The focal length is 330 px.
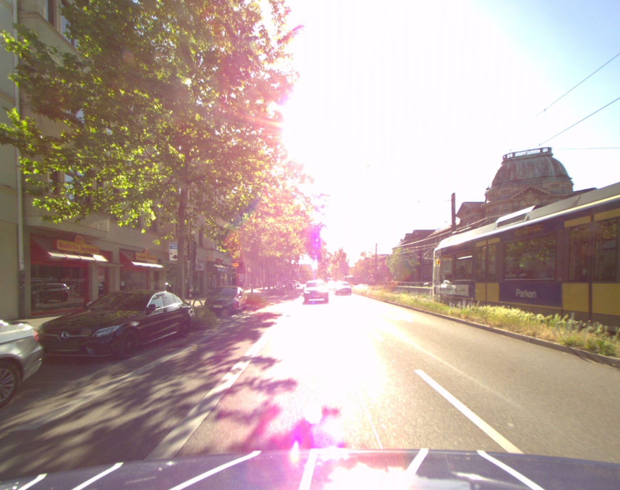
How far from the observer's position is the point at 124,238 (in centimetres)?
1945

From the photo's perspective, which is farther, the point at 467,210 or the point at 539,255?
the point at 467,210

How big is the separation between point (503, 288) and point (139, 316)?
1036 cm

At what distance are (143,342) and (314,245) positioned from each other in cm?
6124

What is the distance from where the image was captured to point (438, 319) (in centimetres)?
1185

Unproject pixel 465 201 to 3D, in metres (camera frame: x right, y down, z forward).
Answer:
(36.00, -9.58, 76.66)

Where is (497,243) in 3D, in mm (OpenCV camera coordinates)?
(6080, 2, 10532)

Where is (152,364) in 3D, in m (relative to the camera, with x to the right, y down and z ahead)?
(-3.50, 2.68, 7.02)

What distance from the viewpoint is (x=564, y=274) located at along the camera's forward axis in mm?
7567

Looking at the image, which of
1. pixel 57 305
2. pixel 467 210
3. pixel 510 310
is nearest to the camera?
pixel 510 310

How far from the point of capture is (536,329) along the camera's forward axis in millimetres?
7416

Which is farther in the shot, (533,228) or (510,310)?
(510,310)

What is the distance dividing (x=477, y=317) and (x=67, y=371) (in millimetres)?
10883

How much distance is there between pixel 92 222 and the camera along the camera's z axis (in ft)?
51.8

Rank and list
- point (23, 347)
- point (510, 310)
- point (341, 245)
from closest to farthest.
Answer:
point (23, 347), point (510, 310), point (341, 245)

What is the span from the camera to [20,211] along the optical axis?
1283cm

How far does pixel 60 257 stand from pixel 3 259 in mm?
1976

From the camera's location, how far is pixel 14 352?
14.8ft

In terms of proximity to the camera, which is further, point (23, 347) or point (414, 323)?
point (414, 323)

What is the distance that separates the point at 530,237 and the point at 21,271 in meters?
17.4

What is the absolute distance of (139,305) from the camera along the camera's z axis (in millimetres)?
9894

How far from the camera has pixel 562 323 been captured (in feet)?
23.2

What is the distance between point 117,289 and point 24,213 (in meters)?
6.63
